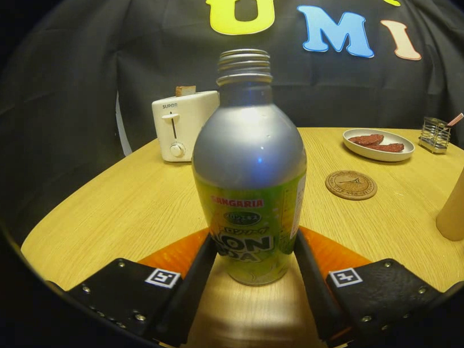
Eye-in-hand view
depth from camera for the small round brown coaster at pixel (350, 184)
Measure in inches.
~10.6 inches

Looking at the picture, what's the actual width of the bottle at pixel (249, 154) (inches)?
~2.3 inches

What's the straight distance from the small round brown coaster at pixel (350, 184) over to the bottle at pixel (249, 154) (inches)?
~9.8 inches

